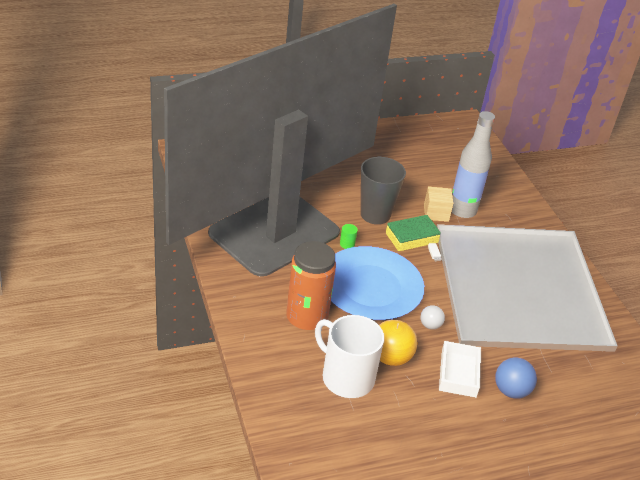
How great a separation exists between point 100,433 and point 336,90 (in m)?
1.073

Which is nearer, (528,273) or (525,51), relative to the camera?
(528,273)

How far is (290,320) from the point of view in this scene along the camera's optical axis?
1.619 m

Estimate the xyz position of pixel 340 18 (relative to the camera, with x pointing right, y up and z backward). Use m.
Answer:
(0.087, 0.939, -3.922)

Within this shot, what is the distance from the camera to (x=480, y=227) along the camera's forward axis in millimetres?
1859

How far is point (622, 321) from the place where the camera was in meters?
1.716

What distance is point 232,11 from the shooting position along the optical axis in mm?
3874

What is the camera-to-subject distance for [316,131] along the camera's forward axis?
5.613ft

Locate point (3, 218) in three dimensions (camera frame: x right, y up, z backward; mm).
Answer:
(-947, 64, -2769)

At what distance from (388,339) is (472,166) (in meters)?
0.458

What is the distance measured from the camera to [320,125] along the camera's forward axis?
5.607 feet

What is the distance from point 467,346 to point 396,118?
731 millimetres

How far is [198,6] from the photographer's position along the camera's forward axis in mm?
3878

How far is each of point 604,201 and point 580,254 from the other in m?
1.383

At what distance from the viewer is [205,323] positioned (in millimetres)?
2426

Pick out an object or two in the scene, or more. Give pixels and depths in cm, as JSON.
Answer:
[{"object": "cup", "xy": [377, 193], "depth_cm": 179.3}, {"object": "cylinder", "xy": [348, 236], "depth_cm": 177.0}]

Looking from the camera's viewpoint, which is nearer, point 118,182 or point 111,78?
point 118,182

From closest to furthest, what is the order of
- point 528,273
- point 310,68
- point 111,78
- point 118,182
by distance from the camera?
point 310,68 < point 528,273 < point 118,182 < point 111,78
